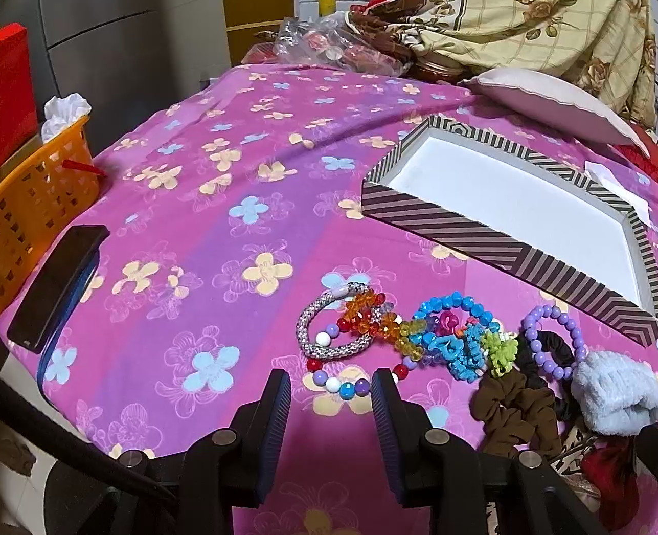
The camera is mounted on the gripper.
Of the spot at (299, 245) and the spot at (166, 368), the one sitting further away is the spot at (299, 245).
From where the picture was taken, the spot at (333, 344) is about 206 millimeters away.
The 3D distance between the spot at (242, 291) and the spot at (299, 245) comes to 65 millimeters.
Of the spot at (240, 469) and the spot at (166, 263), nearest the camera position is the spot at (240, 469).
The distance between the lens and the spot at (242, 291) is 238 millimeters.
